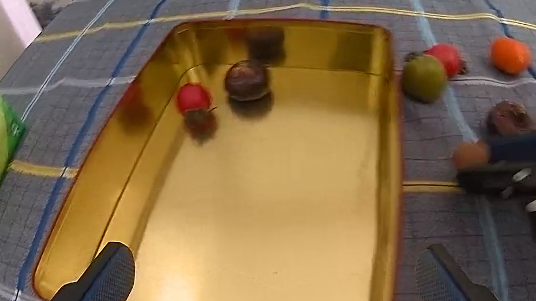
<question>To decrease the gap between the dark brown fruit at column 248, row 78 and the small red fruit at column 450, row 57 by moving only the dark brown fruit at column 248, row 78, do I sweep it right or left in the image?</question>
<answer>right</answer>
<question>To push the small red fruit at column 450, row 57 off the farther of the photo's left and right edges, which side of it do I poke, left or right?</question>
<answer>right</answer>
<question>To widen the gap between the green fruit at column 424, row 78 and the dark brown fruit at column 248, row 78, which way in the picture should the green fruit at column 424, row 78 be slid, right or left?</question>
<answer>right</answer>
